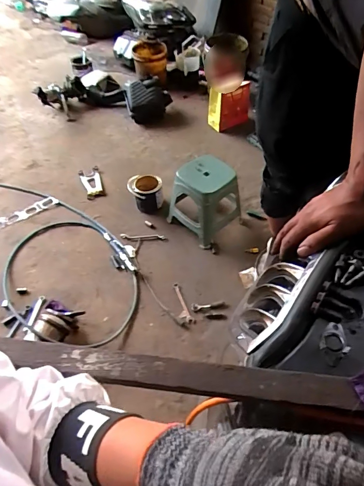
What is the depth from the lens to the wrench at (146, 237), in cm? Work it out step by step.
Edges: (120, 237), (166, 238)
Actual span parallel to the image plane ≈ 23.7 cm
Span in pixels = √((166 - 120)² + (238 - 237)²) = 46 px
Focal length ≈ 380 px
Depth = focal length · actual span / span in pixels = 380 · 23.7 / 46 = 195.8 cm
